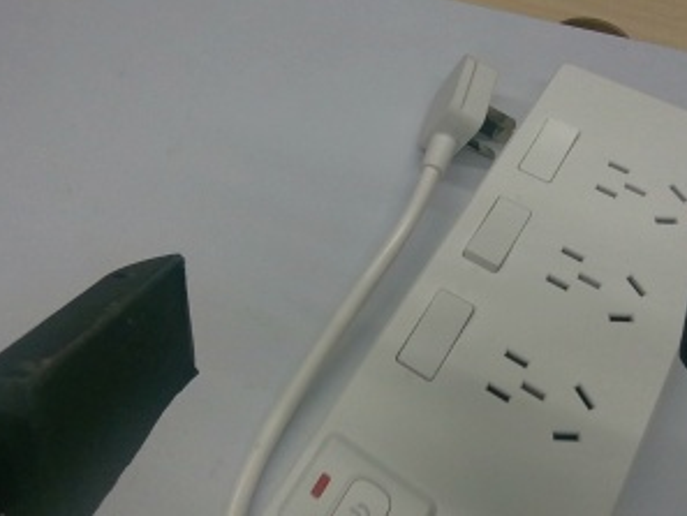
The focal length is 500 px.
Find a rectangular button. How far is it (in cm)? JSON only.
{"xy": [445, 318], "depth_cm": 16.9}
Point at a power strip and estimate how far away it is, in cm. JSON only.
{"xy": [489, 417], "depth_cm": 15.5}
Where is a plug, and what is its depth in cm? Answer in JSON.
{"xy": [466, 121], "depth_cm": 20.2}
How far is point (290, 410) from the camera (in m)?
0.175
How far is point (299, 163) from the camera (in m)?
0.234
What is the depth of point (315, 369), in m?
0.179
